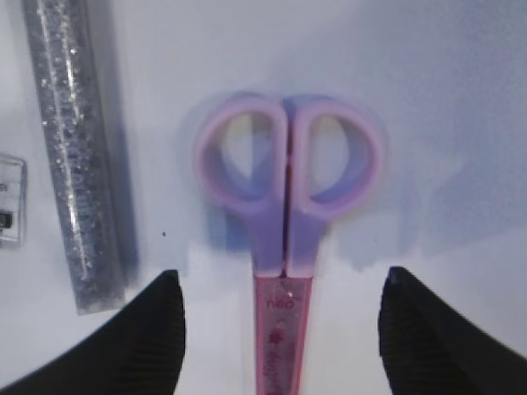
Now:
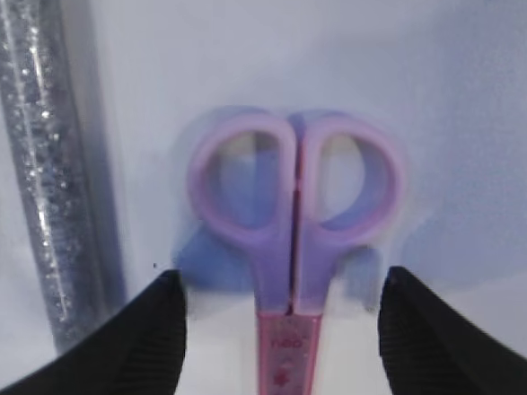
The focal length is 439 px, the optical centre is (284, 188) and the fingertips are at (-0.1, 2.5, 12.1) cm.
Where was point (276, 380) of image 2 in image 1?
[271, 338]
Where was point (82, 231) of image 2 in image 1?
[102, 199]
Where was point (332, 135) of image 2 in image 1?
[319, 116]
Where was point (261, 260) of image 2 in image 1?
[258, 228]
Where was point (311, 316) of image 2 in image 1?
[303, 278]
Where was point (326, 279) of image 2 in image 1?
[315, 246]
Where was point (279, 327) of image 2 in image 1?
[273, 288]
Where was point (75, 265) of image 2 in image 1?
[95, 230]
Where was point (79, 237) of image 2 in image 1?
[99, 205]
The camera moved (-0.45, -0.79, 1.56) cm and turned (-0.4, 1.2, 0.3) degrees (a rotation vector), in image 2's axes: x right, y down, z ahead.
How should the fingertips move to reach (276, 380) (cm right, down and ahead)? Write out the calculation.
In image 1: (271, 338)
Lens distortion: small
Corrected for the turn = (271, 338) rotated by (0.4, -1.2, -0.3) degrees = (263, 335)
Parallax in y = 335 - 380 = -45 px
Pixels from centre = 335 - 188 = 147 px
Depth = (focal length * move down - pixels from centre * move ahead) / parallax = (439 * (-0.79) - 147 * 1.56) / (-45) = (-346.81 - 229.32) / (-45) = -576.13 / (-45) = 12.8 cm
Right of the camera = (x - centre x) * depth / focal length = (276 - 284) * 12.8 / 439 = -0.2 cm
Down from the camera = (y - centre y) * depth / focal length = (380 - 188) * 12.8 / 439 = 5.6 cm
Offset = (right, down, depth) - fingertips = (-0.2, 5.6, 12.8) - (-0.1, 2.5, 12.1) = (-0.1, 3.1, 0.7) cm
Would the fingertips close on that exact spot? no
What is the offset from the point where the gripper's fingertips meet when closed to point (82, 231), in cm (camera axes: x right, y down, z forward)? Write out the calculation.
In image 1: (102, 199)
Lens distortion: small
Corrected for the turn = (102, 199) rotated by (0.4, -1.2, -0.3) degrees = (91, 197)
Parallax in y = 197 - 231 = -34 px
Pixels from centre = 197 - 188 = 9 px
Depth = (focal length * move down - pixels from centre * move ahead) / parallax = (439 * (-0.79) - 9 * 1.56) / (-34) = (-346.81 - 14.04) / (-34) = -360.85 / (-34) = 10.6 cm
Right of the camera = (x - centre x) * depth / focal length = (82 - 284) * 10.6 / 439 = -4.9 cm
Down from the camera = (y - centre y) * depth / focal length = (231 - 188) * 10.6 / 439 = 1.0 cm
Offset = (right, down, depth) - fingertips = (-4.9, 1.0, 10.6) - (-0.1, 2.5, 12.1) = (-4.8, -1.5, -1.5) cm
Would the fingertips close on that exact spot? no
